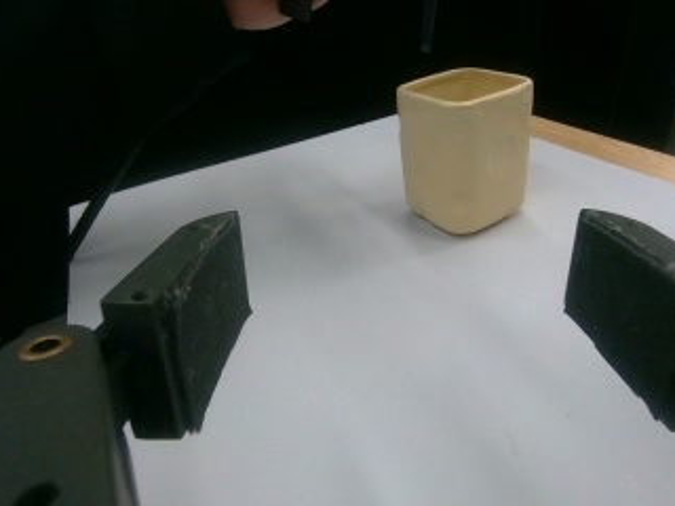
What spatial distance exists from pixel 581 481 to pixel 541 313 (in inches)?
4.42

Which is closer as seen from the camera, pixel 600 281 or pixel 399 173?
pixel 600 281

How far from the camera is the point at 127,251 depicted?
1.421ft

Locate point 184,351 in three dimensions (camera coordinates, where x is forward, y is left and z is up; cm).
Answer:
(7.7, 2.5, -1.6)

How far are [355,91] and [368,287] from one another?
579 mm

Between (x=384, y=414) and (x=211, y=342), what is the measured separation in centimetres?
17.3

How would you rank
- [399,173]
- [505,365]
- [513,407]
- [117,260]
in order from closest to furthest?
[513,407]
[505,365]
[117,260]
[399,173]

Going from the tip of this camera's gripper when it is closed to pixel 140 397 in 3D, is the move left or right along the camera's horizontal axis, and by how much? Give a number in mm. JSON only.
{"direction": "left", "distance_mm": 50}

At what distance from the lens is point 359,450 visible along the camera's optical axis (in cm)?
22.5

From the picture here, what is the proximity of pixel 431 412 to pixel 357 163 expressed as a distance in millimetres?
350

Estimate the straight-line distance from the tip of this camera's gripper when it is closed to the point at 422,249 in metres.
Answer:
0.256

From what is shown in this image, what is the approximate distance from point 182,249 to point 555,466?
195mm

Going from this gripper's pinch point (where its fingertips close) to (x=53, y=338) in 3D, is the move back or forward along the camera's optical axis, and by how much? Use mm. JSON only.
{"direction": "back", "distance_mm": 40}

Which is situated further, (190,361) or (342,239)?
(342,239)

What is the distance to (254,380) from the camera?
0.905ft

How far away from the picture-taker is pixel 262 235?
0.421 m

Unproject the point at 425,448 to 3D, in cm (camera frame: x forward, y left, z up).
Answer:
(21.9, -4.3, -9.4)

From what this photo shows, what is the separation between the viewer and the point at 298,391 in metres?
0.263

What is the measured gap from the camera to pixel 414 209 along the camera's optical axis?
397mm

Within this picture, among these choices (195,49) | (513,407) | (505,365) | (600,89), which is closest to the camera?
(513,407)

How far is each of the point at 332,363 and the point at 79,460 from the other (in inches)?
9.08

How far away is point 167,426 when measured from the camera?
3.05 inches

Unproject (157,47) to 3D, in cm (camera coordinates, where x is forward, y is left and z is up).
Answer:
(36.3, 13.8, 15.8)

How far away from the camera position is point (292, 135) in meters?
0.765

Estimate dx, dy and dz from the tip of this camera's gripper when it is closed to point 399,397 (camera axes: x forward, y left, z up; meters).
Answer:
(0.135, -0.016, -0.072)

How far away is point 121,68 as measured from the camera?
0.369 meters

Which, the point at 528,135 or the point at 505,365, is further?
the point at 528,135
